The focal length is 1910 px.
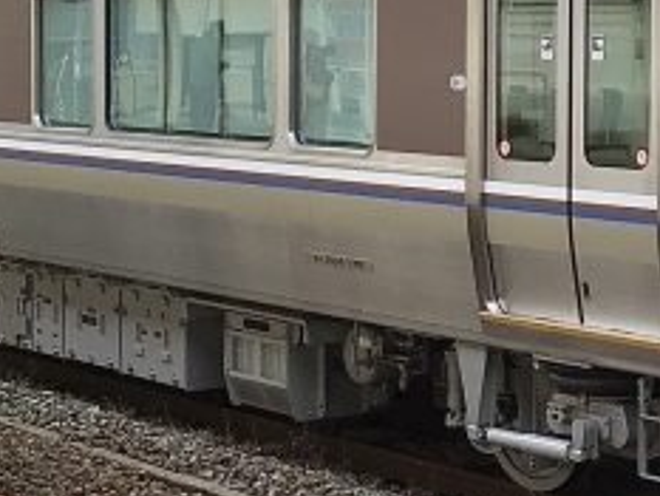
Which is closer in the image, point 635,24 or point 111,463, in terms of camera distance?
point 635,24

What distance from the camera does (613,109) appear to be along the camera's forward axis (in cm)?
752

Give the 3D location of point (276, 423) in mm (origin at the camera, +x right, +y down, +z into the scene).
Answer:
(-299, 982, 10757)

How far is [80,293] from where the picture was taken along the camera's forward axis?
38.7 ft

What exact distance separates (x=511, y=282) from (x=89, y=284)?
4195 mm

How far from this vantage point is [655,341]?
7.46 meters

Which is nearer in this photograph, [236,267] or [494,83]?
[494,83]

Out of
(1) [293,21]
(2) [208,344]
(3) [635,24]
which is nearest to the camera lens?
(3) [635,24]

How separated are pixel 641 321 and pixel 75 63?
4.43 metres

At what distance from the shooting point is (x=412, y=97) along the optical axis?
8.42 metres

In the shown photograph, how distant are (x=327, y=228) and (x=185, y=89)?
55.0 inches

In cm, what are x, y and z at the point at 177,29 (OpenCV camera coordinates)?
(-80, -114, 997)

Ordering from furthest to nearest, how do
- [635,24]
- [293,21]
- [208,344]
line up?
[208,344] > [293,21] > [635,24]

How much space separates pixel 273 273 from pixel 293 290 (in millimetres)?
160

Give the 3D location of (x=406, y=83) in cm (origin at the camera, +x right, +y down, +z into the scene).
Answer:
(34, -73, 843)

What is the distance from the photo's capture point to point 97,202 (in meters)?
10.7

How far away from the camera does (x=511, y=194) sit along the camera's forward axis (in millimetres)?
7988

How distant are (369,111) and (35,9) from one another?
10.3 feet

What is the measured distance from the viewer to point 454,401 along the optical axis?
29.2 feet

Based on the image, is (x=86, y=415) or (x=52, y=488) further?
(x=86, y=415)

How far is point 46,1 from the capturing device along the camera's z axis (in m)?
11.0

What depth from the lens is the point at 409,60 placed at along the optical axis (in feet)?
27.6

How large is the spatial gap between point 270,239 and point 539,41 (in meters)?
2.13
